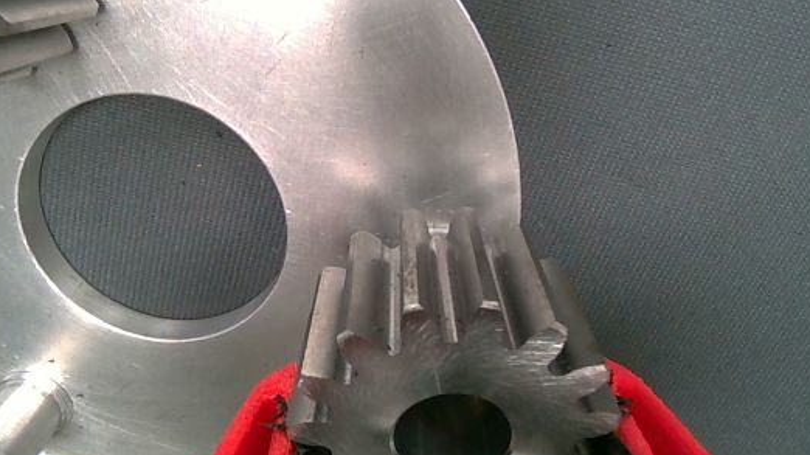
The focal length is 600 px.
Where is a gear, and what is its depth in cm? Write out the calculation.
Location: (419, 387)
Edge pixels: (313, 445), (560, 321)
Size in the image = sqrt((560 - 313)^2 + (445 - 321)^2) = 276 px
Physical size ≈ 3.4 cm
Distance = focal length * physical size / size in the image = 600 * 3.4 / 276 = 7.4 cm
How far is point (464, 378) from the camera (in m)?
0.071
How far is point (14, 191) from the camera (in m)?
0.107
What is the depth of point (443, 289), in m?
0.075
